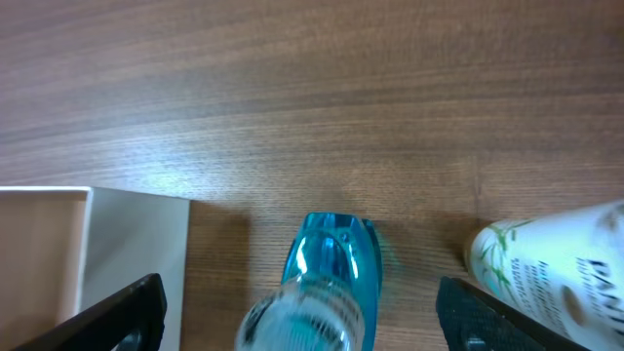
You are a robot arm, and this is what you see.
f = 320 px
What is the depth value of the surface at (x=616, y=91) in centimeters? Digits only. 22.2
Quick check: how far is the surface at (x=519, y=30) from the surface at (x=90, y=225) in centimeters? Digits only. 33.1
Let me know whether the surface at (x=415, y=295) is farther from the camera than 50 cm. nope
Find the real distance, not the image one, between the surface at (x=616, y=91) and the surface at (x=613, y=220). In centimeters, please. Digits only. 19.6
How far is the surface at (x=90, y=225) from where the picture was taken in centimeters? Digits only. 18.6
